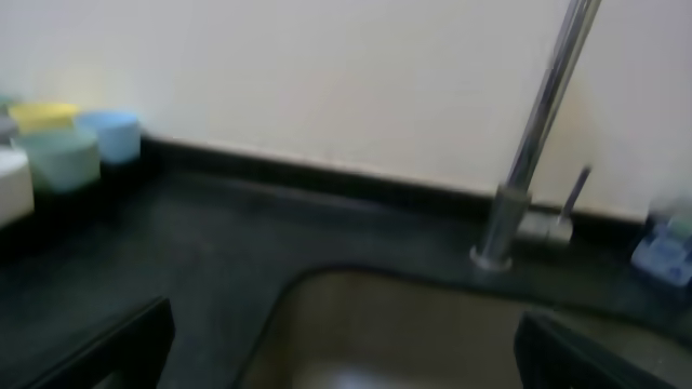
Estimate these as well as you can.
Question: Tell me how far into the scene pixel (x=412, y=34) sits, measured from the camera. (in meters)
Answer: 0.437

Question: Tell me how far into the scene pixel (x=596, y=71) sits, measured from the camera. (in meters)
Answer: 0.417

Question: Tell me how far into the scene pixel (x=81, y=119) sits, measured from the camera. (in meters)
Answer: 0.462

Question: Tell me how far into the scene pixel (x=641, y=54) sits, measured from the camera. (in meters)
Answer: 0.401

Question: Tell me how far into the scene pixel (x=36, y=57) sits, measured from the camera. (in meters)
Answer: 0.529

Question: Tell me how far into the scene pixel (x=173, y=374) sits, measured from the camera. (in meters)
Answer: 0.249

